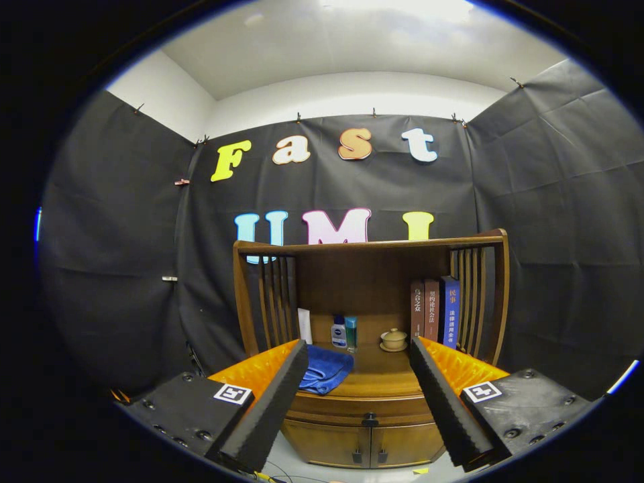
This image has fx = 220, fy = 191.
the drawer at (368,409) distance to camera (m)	0.319
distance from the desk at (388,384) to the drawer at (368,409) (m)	0.096
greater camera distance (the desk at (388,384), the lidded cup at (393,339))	lidded cup
